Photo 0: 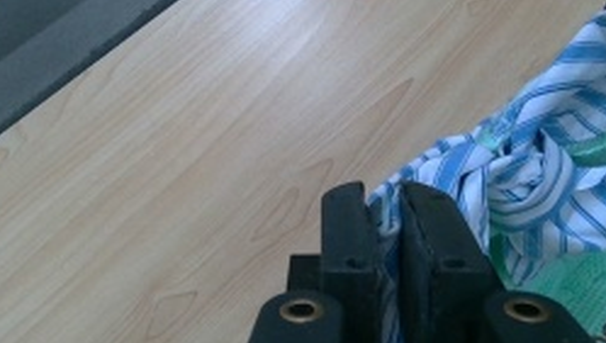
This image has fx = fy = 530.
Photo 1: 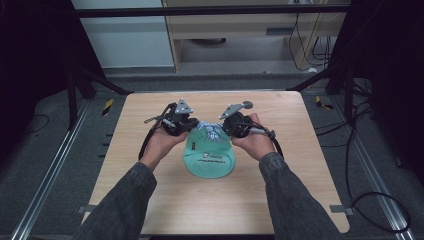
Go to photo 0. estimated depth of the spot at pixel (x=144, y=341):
0.249 m
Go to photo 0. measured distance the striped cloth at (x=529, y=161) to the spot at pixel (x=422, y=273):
0.040 m
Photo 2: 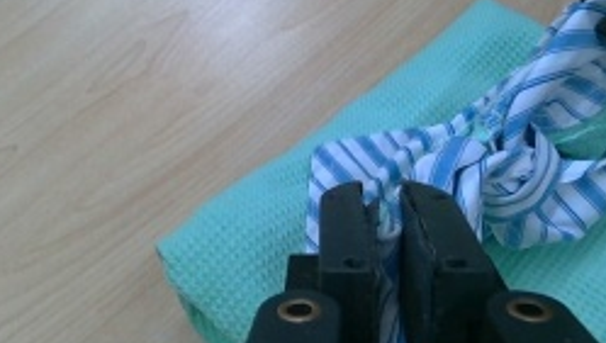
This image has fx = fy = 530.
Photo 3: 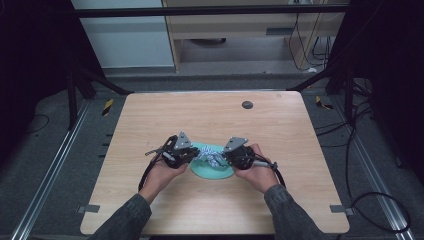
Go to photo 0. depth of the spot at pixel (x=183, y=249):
0.275 m
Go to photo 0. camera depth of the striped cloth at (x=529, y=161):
0.102 m
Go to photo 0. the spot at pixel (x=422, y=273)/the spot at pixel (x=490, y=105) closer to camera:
the spot at pixel (x=422, y=273)
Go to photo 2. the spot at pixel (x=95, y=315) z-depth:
0.180 m
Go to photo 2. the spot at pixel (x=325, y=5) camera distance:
0.250 m
